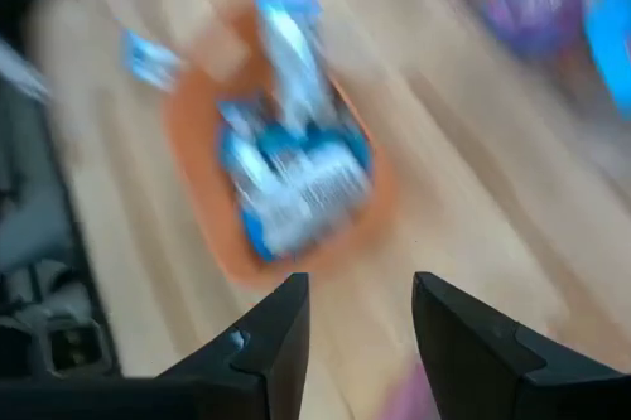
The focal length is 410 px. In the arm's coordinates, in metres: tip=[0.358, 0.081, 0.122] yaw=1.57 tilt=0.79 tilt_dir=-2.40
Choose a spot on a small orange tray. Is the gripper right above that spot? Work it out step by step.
Small orange tray: pixel (192, 115)
Where the gripper would land: (487, 299)
Gap right in the picture ≈ -0.165 m
Gap up in the picture ≈ 0.119 m
Picture right, in the arm's axes = (cos(yaw), sin(yaw)) = (cos(1.57), sin(1.57)) = (0.001, 1.000)
Picture up, in the arm's axes = (-sin(yaw), cos(yaw)) = (-1.000, 0.001)
Move = gap right × picture right + gap up × picture up = -0.165 × (0.001, 1.000) + 0.119 × (-1.000, 0.001) = (-0.119, -0.165) m
New position = tip + move = (0.358, 0.081) + (-0.119, -0.165) = (0.239, -0.084) m
Length of the move = √((-0.119)² + (-0.165)²) = 0.203 m
Lined up (within 0.02 m)? 0.203 ≥ 0.02, so no
